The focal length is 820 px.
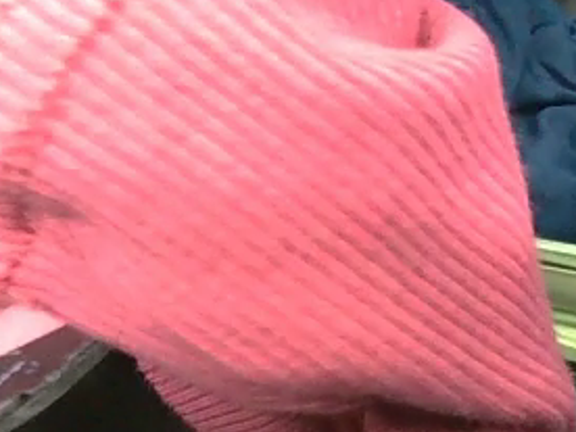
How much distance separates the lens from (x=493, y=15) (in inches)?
17.05

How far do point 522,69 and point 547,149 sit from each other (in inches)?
2.32

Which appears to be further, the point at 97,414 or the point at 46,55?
the point at 97,414

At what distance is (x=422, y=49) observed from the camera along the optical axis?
0.071 meters

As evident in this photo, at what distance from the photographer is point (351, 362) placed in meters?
0.068

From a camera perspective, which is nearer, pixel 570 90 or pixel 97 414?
pixel 97 414

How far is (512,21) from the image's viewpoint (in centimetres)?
43.5

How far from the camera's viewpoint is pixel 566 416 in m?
0.087

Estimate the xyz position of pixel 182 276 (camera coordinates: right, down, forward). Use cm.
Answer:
(-0.8, 0.5, 6.4)

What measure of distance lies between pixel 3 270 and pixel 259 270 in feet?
0.068

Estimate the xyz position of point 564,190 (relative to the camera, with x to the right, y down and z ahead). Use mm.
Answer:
(134, -12, 384)

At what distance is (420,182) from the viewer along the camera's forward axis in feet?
0.219

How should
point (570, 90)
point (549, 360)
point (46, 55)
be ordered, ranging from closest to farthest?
point (46, 55), point (549, 360), point (570, 90)

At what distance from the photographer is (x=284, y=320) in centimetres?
6.6

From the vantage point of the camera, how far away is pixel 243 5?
6.2 cm

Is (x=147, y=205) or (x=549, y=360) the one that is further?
(x=549, y=360)

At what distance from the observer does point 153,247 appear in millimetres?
64

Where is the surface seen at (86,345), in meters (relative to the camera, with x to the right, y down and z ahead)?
(-0.024, 0.015, 0.103)

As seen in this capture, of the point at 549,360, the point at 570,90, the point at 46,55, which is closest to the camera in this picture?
the point at 46,55

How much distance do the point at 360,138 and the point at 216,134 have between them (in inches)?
0.43

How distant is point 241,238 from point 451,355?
2.3 centimetres

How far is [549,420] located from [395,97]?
0.138 feet
